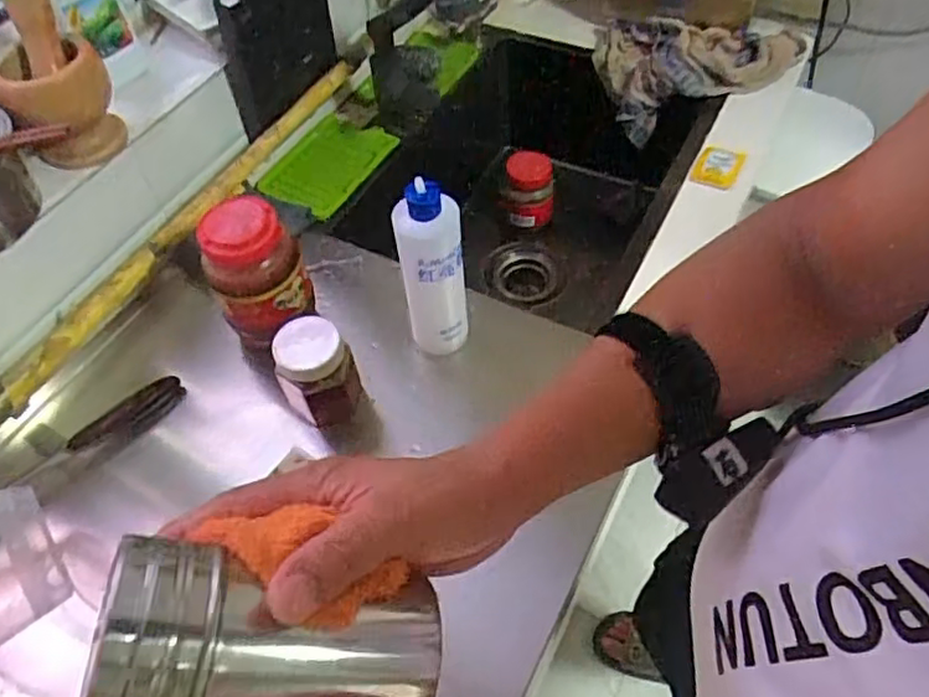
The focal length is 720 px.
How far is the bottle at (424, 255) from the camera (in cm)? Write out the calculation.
Endpoints: (422, 176), (435, 355)
True size: about 18.1 cm
Size in the image = sqrt((435 - 422)^2 + (355 - 176)^2) = 179 px
Depth = focal length * true size / size in the image = 720 * 18.1 / 179 = 72.8 cm
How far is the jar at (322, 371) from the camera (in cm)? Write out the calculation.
Endpoints: (298, 317), (334, 425)
True size: about 11.4 cm
Size in the image = sqrt((334 - 298)^2 + (425 - 317)^2) = 114 px
Depth = focal length * true size / size in the image = 720 * 11.4 / 114 = 72.0 cm
